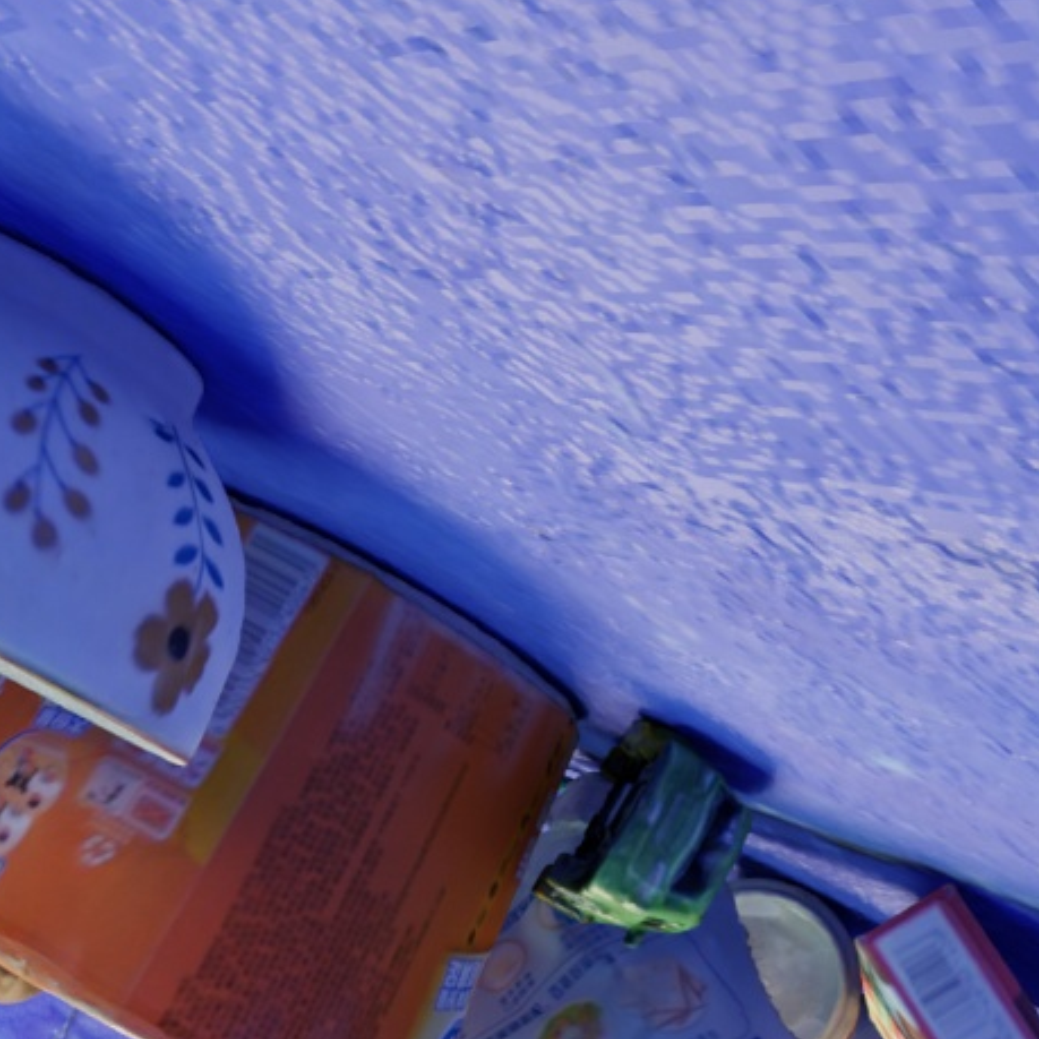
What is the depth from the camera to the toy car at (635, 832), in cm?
47.3
